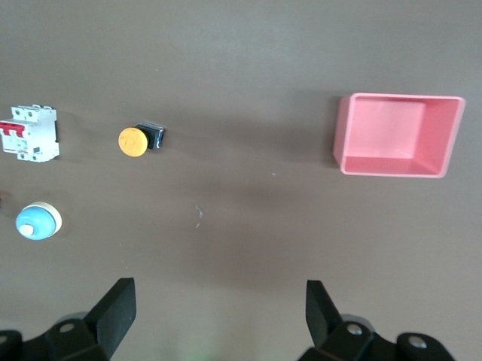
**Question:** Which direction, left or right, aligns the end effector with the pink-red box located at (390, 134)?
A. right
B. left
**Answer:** A.

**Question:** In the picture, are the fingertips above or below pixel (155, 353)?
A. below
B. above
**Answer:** B.

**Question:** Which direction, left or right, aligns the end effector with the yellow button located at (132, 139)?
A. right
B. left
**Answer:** B.

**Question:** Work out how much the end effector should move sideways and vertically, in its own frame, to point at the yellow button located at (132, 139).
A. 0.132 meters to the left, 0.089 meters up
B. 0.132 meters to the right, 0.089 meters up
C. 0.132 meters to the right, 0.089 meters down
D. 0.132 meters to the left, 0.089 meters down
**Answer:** A.

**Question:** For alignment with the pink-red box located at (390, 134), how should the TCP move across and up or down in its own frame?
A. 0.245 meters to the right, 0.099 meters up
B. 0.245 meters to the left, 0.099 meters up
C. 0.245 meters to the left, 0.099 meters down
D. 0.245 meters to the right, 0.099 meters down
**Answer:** A.

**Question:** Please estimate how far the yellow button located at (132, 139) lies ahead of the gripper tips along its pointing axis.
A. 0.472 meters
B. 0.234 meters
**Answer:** B.

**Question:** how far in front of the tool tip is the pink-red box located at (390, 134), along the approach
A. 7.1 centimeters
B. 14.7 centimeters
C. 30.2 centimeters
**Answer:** C.

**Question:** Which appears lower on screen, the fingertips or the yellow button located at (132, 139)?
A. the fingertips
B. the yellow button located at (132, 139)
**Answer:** A.

